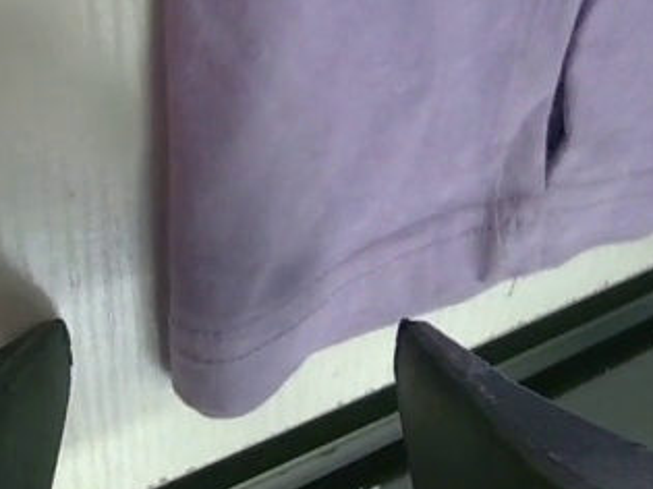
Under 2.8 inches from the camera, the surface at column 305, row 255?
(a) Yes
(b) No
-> (b) No
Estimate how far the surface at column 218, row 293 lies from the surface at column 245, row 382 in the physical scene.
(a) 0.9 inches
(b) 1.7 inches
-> (a) 0.9 inches
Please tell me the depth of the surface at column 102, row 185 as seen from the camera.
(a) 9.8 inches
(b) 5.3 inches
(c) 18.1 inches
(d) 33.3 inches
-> (b) 5.3 inches
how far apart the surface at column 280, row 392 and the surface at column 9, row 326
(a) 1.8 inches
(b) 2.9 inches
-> (b) 2.9 inches
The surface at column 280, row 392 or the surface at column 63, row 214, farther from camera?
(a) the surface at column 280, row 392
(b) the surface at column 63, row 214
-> (a) the surface at column 280, row 392
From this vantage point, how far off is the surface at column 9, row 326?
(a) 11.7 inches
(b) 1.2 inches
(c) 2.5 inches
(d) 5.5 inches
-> (d) 5.5 inches
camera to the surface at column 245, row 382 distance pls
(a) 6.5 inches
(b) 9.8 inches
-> (a) 6.5 inches
